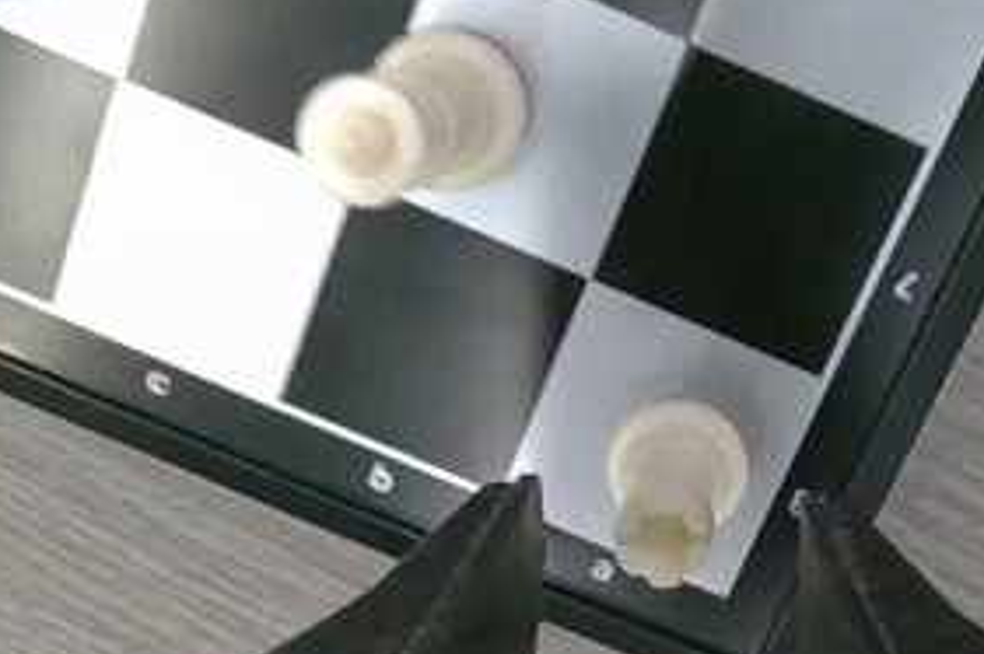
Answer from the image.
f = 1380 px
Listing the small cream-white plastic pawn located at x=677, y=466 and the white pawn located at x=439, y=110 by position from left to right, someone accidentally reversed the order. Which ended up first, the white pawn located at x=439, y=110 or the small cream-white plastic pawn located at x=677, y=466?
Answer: the small cream-white plastic pawn
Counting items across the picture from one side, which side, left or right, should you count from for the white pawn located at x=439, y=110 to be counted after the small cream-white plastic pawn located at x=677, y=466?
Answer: right
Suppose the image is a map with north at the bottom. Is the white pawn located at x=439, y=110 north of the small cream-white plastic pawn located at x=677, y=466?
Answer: no
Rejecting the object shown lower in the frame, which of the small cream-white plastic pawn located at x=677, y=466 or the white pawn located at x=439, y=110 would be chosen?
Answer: the white pawn
